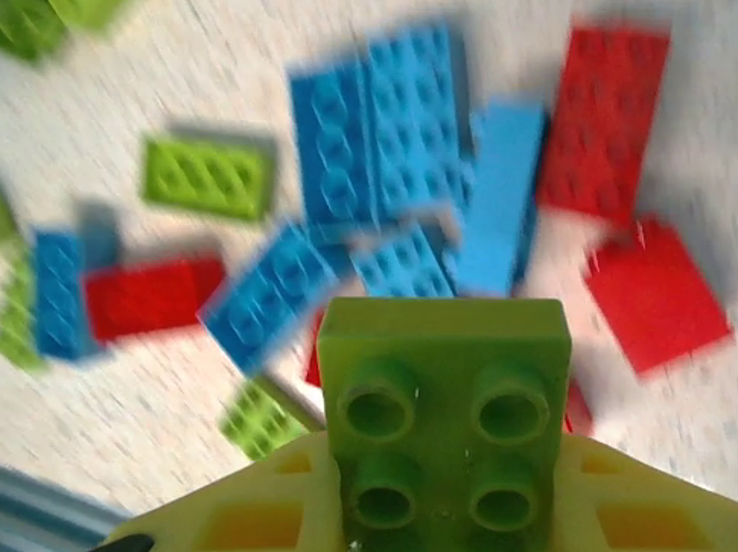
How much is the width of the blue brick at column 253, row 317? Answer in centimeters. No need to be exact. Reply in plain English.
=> 3 centimeters
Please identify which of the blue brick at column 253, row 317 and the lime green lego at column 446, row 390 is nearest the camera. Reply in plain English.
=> The lime green lego is in front.
